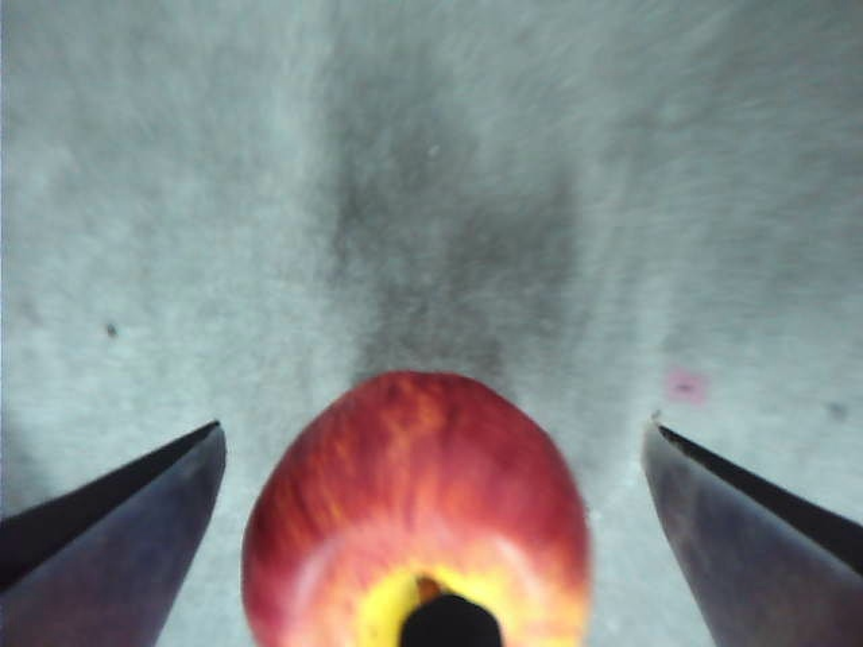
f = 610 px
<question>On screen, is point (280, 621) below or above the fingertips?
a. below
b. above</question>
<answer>a</answer>
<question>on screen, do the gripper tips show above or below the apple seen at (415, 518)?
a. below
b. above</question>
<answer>b</answer>
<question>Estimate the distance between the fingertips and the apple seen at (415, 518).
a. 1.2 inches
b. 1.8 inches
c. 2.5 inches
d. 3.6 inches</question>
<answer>a</answer>
